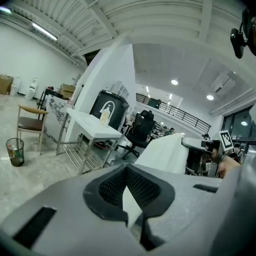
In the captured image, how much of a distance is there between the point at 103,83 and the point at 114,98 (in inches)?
15.31

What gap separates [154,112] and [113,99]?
5.75m

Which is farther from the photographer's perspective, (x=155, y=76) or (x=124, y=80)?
(x=155, y=76)

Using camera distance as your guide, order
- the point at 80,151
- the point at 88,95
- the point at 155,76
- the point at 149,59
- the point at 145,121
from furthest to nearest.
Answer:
the point at 155,76, the point at 149,59, the point at 145,121, the point at 80,151, the point at 88,95

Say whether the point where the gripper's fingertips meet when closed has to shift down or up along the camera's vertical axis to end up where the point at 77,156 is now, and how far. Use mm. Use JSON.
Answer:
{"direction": "down", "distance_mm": 486}

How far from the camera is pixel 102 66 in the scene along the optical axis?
108.7 cm

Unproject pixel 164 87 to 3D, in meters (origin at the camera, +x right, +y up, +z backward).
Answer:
(3.265, 3.536, -5.866)

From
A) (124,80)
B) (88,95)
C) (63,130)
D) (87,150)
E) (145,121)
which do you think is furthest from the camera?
(124,80)

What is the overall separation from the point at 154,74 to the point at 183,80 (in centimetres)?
243.7

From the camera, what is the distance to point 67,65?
2573 millimetres

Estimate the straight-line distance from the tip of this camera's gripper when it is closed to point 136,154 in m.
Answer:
1.64

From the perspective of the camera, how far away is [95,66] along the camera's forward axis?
1.13 m

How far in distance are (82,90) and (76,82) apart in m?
3.81

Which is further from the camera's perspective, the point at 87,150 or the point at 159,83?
the point at 159,83

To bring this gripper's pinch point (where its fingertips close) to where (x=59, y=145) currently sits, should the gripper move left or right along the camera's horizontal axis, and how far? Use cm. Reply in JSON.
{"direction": "left", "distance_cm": 106.2}

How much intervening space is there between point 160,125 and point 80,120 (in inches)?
253.87

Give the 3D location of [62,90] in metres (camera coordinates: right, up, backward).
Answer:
(-1.963, 1.121, -1.675)

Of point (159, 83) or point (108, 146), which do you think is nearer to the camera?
point (108, 146)

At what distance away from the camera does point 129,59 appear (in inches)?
99.85

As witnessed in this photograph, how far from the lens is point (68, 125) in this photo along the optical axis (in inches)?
48.55

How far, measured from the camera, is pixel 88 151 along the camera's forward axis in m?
0.62

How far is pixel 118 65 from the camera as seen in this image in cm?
221.5

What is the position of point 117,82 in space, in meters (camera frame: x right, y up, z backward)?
(-0.383, 1.743, -2.628)

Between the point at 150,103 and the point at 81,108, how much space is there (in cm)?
657.6

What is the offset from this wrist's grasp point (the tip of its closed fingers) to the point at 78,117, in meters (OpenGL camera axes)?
(-0.572, 0.174, -0.652)

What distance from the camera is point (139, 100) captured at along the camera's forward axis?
711.5 centimetres

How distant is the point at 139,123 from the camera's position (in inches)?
73.62
